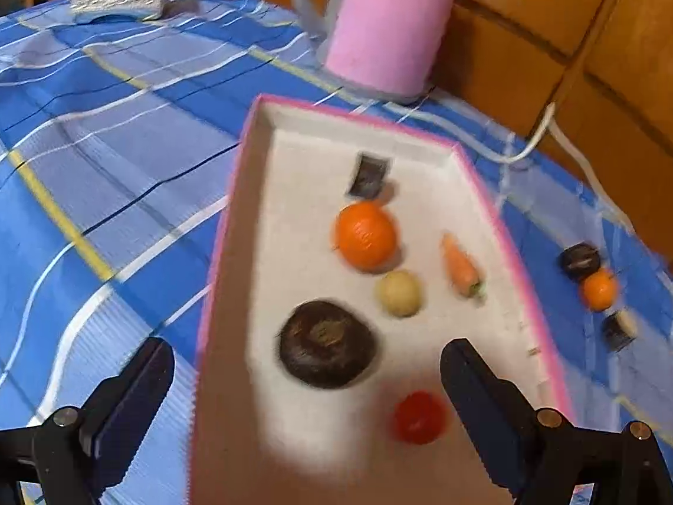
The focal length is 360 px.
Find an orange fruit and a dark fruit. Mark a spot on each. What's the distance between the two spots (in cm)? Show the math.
Orange fruit: at (363, 235), depth ~ 19.6 cm
Dark fruit: at (327, 347), depth ~ 14.9 cm
Gap across the image ~ 5.3 cm
Depth gap = 19.6 - 14.9 = 4.7 cm
Total distance = sqrt(gap across the image**2 + depth gap**2) = sqrt(5.3**2 + 4.7**2) = 7.1 cm
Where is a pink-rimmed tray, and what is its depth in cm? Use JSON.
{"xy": [297, 475], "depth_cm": 12.9}
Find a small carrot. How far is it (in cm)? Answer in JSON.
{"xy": [464, 275], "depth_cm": 21.3}
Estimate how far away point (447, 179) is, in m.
0.309
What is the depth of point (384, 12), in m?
0.327
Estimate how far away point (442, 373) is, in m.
0.106
